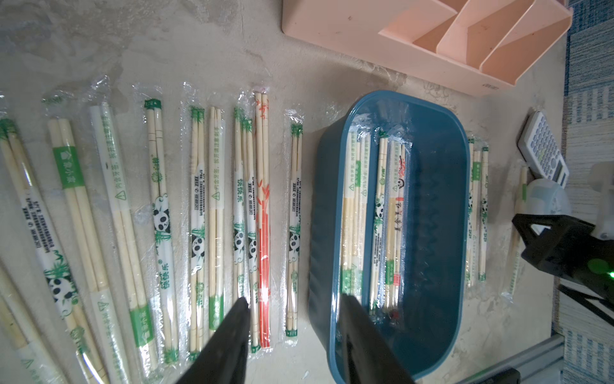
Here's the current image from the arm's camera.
1. Nudging the peach organizer at (x=465, y=44) so it sits further from the image's vertical centre line means moving it which way, left or right?
Right.
2. To centre the peach organizer at (x=465, y=44), which direction would be counterproductive to pan, left or right?
Left.
